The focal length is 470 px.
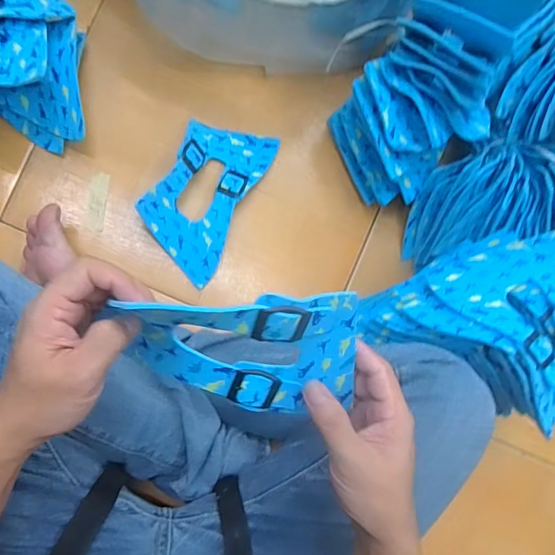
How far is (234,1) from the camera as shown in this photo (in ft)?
1.92

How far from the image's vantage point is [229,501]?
411 millimetres

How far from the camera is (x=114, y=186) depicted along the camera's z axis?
1.841 ft

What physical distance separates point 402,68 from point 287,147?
0.503 ft

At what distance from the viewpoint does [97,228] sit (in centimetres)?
55.1

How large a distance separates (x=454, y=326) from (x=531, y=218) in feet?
0.50

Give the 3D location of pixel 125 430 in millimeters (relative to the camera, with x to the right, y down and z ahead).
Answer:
(-142, 145, 412)

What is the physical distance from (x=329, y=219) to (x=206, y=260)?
161mm

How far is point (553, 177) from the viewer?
536mm

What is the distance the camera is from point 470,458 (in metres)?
0.42

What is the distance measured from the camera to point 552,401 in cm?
46.8

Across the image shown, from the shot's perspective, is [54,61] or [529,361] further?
[54,61]

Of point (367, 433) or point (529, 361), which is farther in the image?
point (529, 361)

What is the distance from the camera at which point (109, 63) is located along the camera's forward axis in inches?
22.93

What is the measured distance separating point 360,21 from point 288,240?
0.837 feet

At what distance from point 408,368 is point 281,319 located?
0.20 metres

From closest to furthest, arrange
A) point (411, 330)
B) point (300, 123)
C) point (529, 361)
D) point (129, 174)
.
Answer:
point (529, 361) < point (411, 330) < point (129, 174) < point (300, 123)

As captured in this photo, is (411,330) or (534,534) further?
(534,534)

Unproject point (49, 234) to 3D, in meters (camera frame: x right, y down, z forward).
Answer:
(-0.236, -0.040, 0.479)

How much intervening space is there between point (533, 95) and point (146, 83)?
1.404 feet

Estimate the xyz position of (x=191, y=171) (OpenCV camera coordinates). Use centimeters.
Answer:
(-10.1, -11.4, 55.7)

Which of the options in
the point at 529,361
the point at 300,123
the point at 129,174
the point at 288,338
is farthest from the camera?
the point at 300,123

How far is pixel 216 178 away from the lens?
1.906 feet
